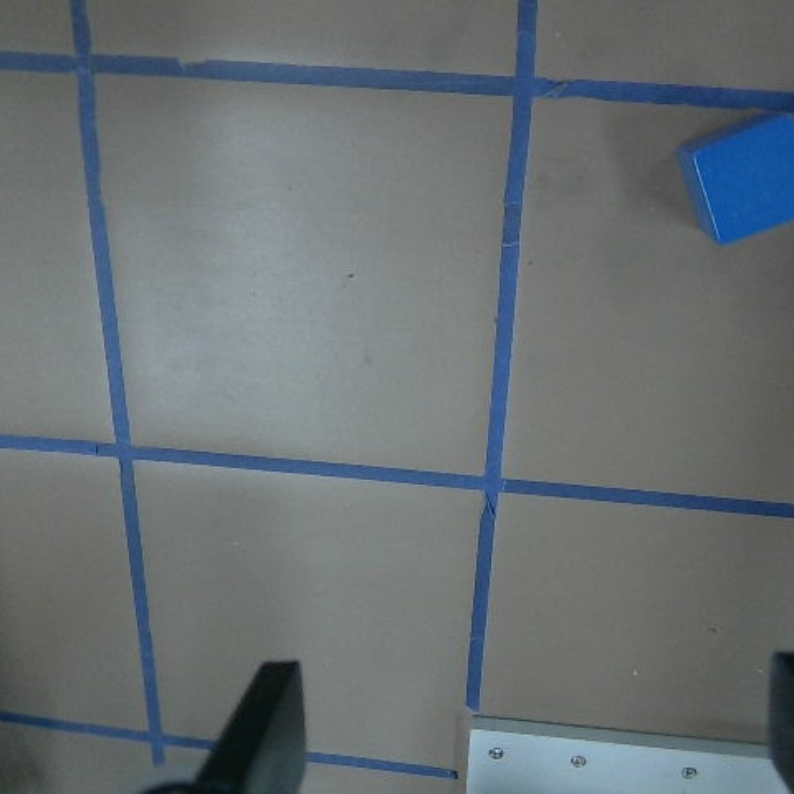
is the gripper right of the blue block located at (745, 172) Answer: no
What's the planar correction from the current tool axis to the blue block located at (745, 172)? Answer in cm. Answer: right 11.8, up 14.2
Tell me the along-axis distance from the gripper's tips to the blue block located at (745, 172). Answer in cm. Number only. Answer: 23.0
